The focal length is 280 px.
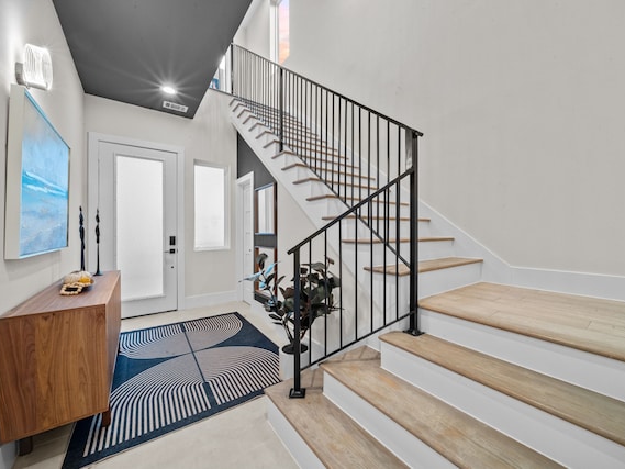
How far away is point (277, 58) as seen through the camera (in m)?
5.78

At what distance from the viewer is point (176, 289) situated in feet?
13.3

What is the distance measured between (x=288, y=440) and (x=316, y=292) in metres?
0.83

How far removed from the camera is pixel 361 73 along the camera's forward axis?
365 cm

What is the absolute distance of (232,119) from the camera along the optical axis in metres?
4.47

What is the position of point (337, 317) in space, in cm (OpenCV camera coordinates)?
(21, 67, 225)

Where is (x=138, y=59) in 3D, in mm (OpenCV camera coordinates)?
(-1691, -1710, 2839)

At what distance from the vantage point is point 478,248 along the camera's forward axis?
2.39 metres

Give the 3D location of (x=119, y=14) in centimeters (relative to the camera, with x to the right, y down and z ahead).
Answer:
(-148, -169, 224)

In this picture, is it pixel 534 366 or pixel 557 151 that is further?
pixel 557 151

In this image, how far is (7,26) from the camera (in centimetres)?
149

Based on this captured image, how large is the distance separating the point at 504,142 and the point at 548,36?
75 cm

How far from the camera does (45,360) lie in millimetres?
1443

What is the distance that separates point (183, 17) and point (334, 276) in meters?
2.36

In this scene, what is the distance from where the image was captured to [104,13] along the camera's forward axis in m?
2.24

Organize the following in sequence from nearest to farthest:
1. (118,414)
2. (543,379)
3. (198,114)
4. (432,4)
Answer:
(543,379) < (118,414) < (432,4) < (198,114)

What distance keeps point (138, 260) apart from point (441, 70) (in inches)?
165

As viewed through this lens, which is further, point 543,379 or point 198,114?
point 198,114

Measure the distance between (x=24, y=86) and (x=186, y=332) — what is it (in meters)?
2.52

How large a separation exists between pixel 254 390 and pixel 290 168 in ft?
6.40

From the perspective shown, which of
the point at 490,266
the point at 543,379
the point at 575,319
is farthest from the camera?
the point at 490,266

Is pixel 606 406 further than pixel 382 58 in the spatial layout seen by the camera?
No

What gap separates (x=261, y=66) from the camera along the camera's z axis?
4864mm
